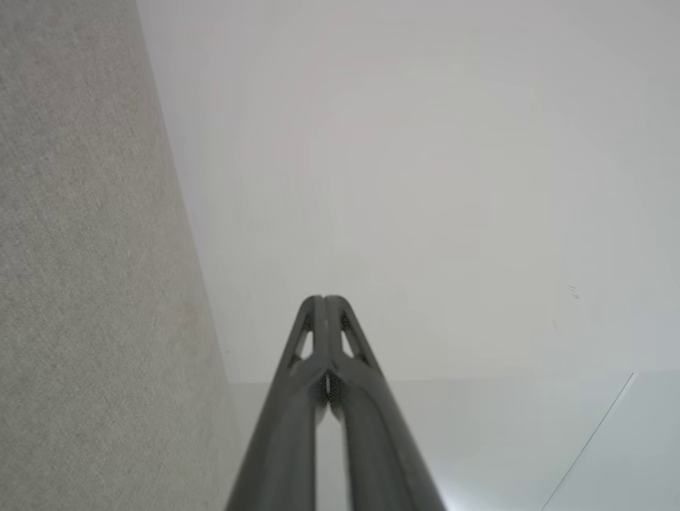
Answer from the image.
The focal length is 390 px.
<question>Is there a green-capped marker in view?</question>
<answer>No</answer>
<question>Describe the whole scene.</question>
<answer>A grey gripper reaches up from the bottom of the photo in front of plain, pale surfaces. A textured grey surface fills the left side, and a smooth whitish surface takes up most of the rest. There is a bright patch of light near the bottom and a thin dark line at the lower right.</answer>
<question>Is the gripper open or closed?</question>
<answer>Closed</answer>
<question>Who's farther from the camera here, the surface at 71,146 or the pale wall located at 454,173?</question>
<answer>the pale wall located at 454,173</answer>
